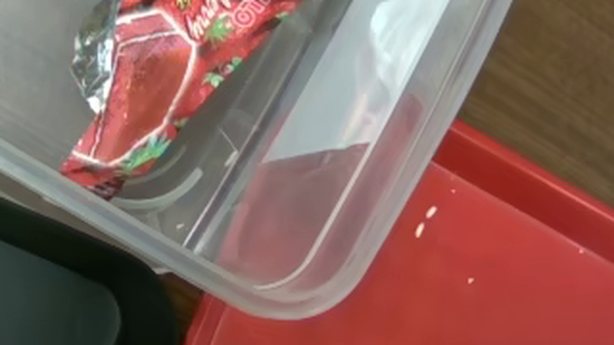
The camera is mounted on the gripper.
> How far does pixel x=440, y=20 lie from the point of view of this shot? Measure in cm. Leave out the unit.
16.5
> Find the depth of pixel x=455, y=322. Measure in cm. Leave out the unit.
26.6
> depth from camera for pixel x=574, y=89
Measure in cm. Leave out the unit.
31.6
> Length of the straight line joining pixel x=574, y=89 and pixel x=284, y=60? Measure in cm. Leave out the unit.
15.0
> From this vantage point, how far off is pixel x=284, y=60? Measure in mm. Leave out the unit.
244
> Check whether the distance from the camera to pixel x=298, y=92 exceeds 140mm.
yes
